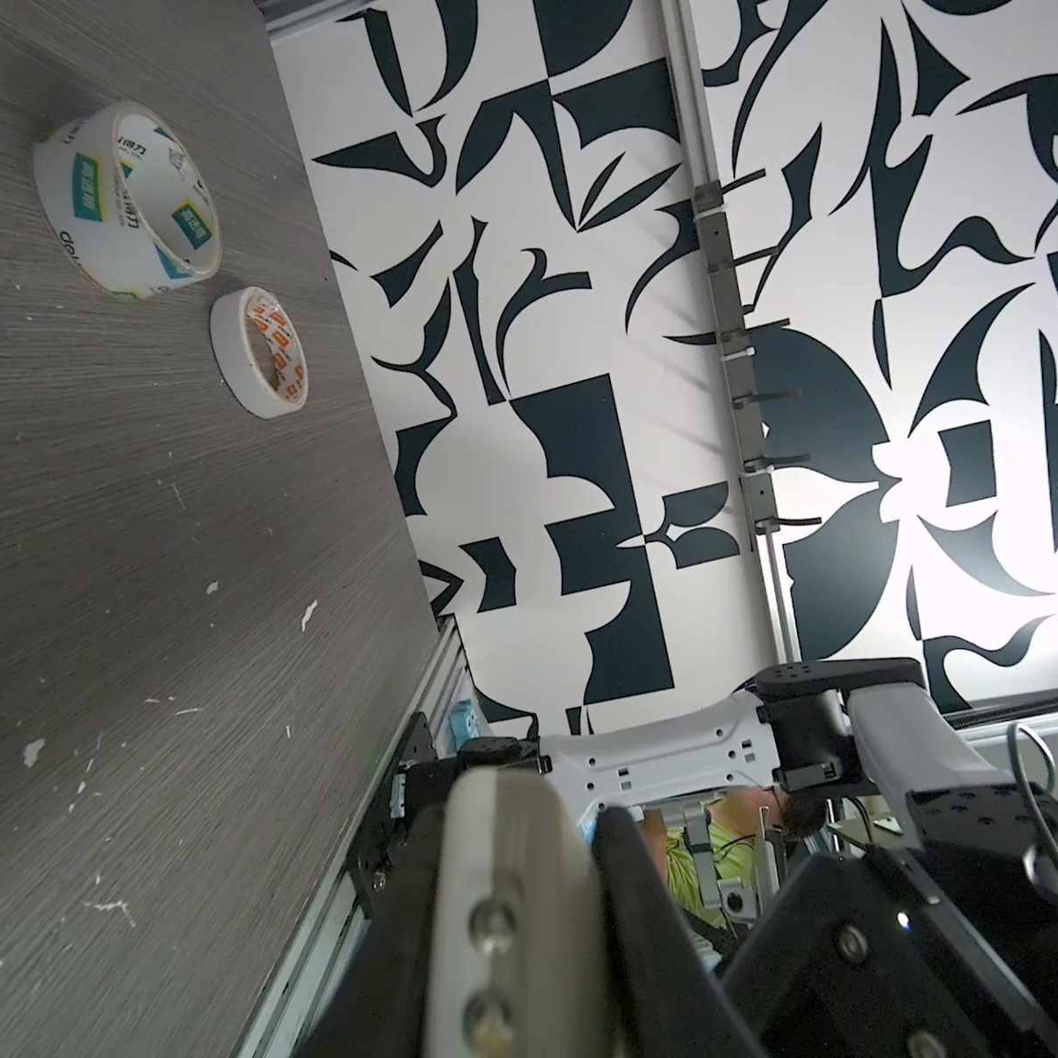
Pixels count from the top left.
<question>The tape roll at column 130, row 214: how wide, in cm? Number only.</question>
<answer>9.4</answer>
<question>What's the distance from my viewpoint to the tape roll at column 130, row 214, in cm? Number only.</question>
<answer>30.8</answer>
